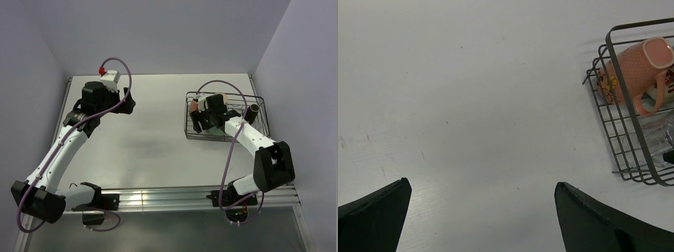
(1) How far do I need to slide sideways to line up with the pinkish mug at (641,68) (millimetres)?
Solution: 224 mm right.
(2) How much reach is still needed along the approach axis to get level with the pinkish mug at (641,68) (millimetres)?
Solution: Around 262 mm.
